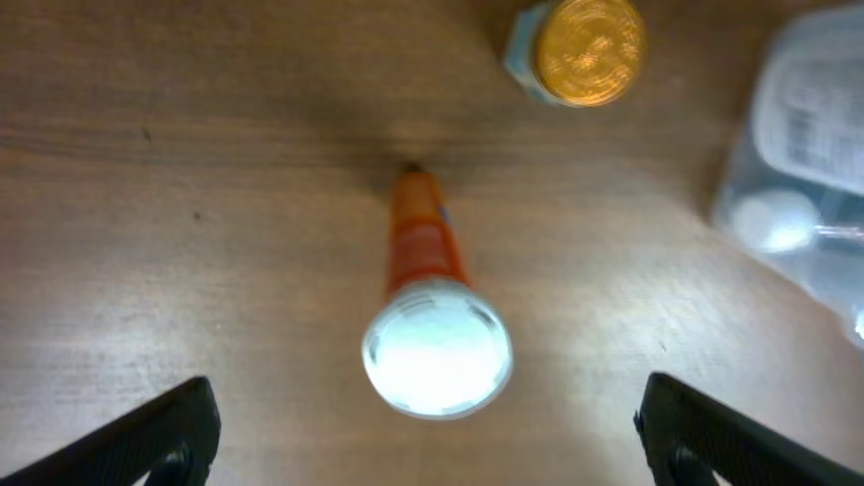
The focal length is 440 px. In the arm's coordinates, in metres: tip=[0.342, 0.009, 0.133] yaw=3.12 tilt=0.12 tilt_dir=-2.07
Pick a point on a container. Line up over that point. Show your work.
Container: pixel (436, 339)
Spot straight below the gripper: (427, 383)
Offset right in the image ~ 0.003 m
Offset up in the image ~ 0.011 m
Image right, in the arm's axes = (cos(yaw), sin(yaw)) = (cos(3.12), sin(3.12)) = (-1.000, 0.022)
Image up, in the arm's axes = (-sin(yaw), cos(yaw)) = (-0.022, -1.000)
Move = offset right * image right + offset up * image up = 0.003 * (-1.000, 0.022) + 0.011 * (-0.022, -1.000) = (-0.003, -0.011) m
Target = tip + move = (0.342, 0.009) + (-0.003, -0.011) = (0.339, -0.002) m
Distance to move = sqrt((-0.003)**2 + (-0.011)**2) = 0.011 m
Lined up already (within 0.02 m)? 0.011 < 0.02, so yes
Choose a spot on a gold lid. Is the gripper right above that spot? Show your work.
Gold lid: pixel (589, 47)
Spot straight below the gripper: (427, 383)
Offset right in the image ~ 0.063 m
Offset up in the image ~ 0.077 m
Image right, in the arm's axes = (cos(yaw), sin(yaw)) = (cos(3.12), sin(3.12)) = (-1.000, 0.022)
Image up, in the arm's axes = (-sin(yaw), cos(yaw)) = (-0.022, -1.000)
Move = offset right * image right + offset up * image up = 0.063 * (-1.000, 0.022) + 0.077 * (-0.022, -1.000) = (-0.065, -0.076) m
Target = tip + move = (0.342, 0.009) + (-0.065, -0.076) = (0.277, -0.067) m
Distance to move = sqrt((-0.065)**2 + (-0.076)**2) = 0.100 m
Lined up (within 0.02 m)? 0.100 >= 0.02, so no
